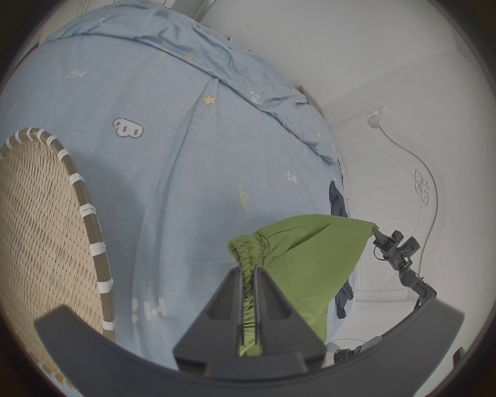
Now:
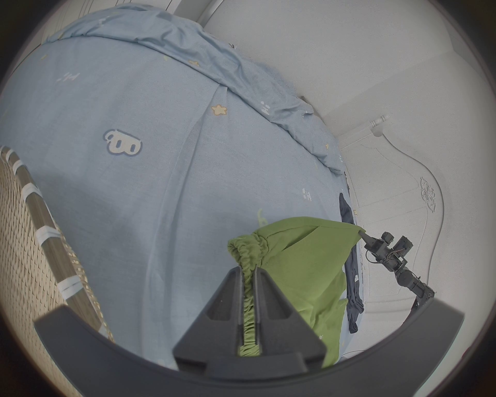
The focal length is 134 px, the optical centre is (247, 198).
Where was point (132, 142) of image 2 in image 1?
[135, 127]
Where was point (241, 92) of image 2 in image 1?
[232, 83]
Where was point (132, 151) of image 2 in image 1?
[135, 134]
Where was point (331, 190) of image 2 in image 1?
[321, 176]
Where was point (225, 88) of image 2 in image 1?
[216, 79]
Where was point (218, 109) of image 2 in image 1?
[208, 99]
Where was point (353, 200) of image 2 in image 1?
[347, 189]
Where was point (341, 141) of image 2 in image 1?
[338, 131]
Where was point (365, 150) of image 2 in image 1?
[361, 141]
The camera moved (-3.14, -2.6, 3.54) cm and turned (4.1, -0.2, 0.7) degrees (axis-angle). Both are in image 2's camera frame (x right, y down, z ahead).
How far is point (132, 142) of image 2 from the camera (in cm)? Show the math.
In image 1: (135, 127)
Lens distortion: too large to triangulate
Depth ≈ 12.4 cm
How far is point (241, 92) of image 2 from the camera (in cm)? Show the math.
In image 1: (232, 83)
Lens distortion: too large to triangulate
Depth ≈ 30.2 cm
